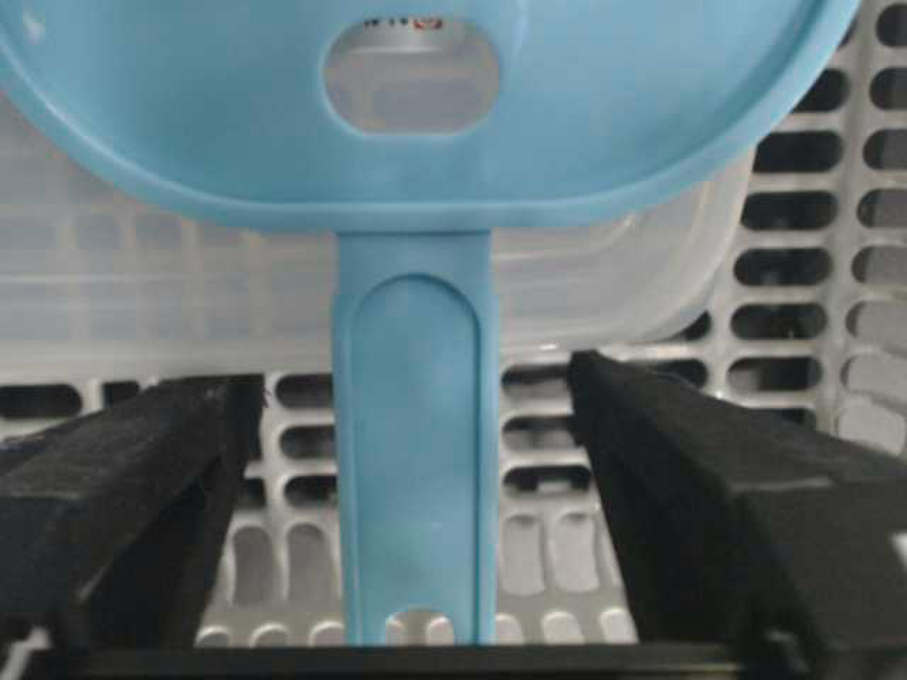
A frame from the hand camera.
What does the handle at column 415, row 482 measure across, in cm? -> 2.5cm
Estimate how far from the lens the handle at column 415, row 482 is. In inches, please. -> 5.6in
